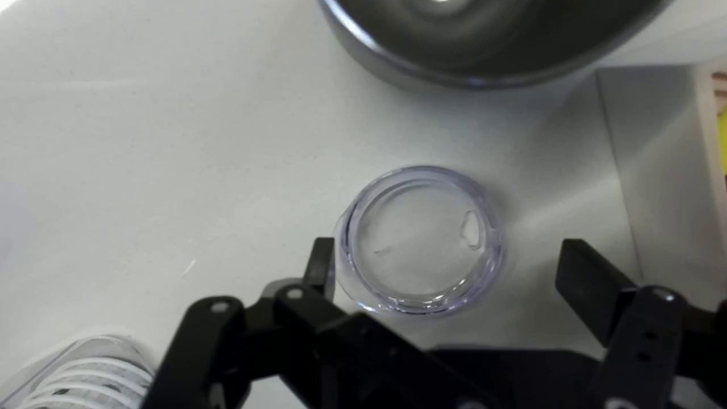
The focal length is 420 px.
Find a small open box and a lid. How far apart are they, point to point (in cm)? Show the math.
Small open box: pixel (669, 188), depth ≈ 15.8 cm
Lid: pixel (448, 252), depth ≈ 20.7 cm
Gap across the image ≈ 8.0 cm
Depth gap = 20.7 - 15.8 = 4.9 cm
Total distance = √(gap across the image² + depth gap²) = √(8.0² + 4.9²) = 9.4 cm
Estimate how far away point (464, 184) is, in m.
0.20
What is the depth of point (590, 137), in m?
0.19
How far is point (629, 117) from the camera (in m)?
0.17
